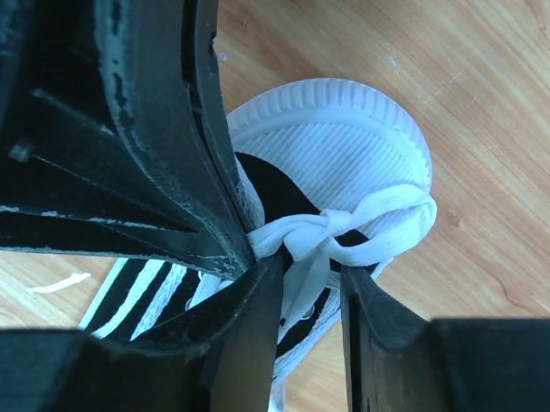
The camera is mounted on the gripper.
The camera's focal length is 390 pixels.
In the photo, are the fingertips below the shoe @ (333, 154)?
Yes.
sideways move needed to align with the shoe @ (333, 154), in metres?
0.009 m right, approximately.
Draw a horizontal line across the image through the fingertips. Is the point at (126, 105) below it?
No.
